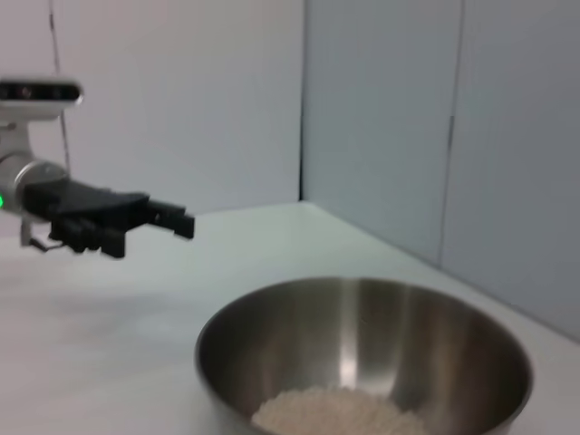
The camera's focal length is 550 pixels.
The actual distance between the spot at pixel (400, 111) and the spot at pixel (79, 346) is close to fifty centimetres.
The segment joining the spot at pixel (410, 18) and the spot at pixel (306, 414) has a length of fifty-two centimetres.
Looking through the camera, the spot at pixel (410, 18) is about seventy-two centimetres away.
The camera is separated from the spot at pixel (483, 31) by sixty-two centimetres.
The distance from the camera to the spot at pixel (400, 111) comes out to seventy-seven centimetres.
